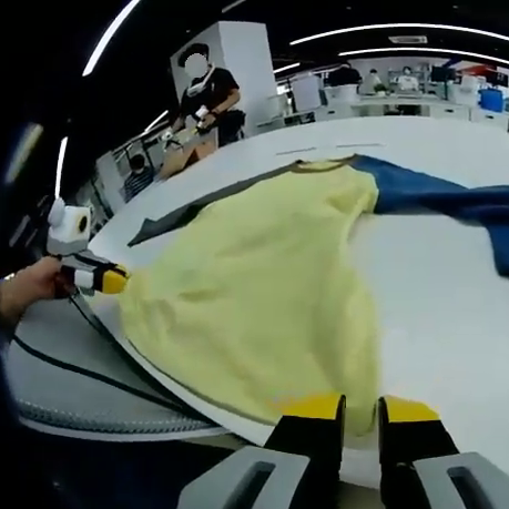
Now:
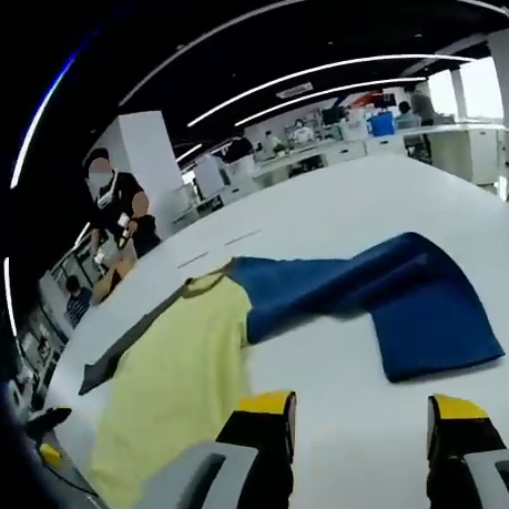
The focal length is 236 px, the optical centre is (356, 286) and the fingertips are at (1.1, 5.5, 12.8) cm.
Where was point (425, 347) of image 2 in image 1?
out of view
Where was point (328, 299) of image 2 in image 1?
[452, 205]
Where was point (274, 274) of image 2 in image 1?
[400, 174]
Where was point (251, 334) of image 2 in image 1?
[376, 207]
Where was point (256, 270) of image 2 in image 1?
[382, 167]
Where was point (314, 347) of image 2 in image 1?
[436, 232]
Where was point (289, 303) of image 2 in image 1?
[418, 195]
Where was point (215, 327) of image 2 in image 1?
[333, 197]
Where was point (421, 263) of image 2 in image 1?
out of view
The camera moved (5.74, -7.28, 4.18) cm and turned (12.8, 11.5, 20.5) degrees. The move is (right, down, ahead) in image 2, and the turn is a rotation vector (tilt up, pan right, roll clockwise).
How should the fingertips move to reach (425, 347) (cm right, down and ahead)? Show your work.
Same point in image 1: out of view, so can't triangulate
Depth by eye ≈ 16.6 cm
Right of the camera ≈ 5.2 cm
Down from the camera ≈ 4.6 cm
Offset = (right, down, depth) − fingertips = (5.2, 4.6, 16.6) − (1.1, 5.5, 12.8) = (4.1, -0.9, 3.8) cm
Between the fingers? no
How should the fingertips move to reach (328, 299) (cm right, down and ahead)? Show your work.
Same point in image 1: (452, 205)
Lens distortion: too large to triangulate
Depth by eye ≈ 22.8 cm
Right of the camera = (x − centre x) × depth ÷ focal length = (328 − 356) × 22.8 ÷ 236 = -2.7 cm
Down from the camera = (y − centre y) × depth ÷ focal length = (299 − 286) × 22.8 ÷ 236 = 1.3 cm
Offset = (right, down, depth) − fingertips = (-2.7, 1.3, 22.8) − (1.1, 5.5, 12.8) = (-3.8, -4.2, 10.0) cm
Between the fingers? no
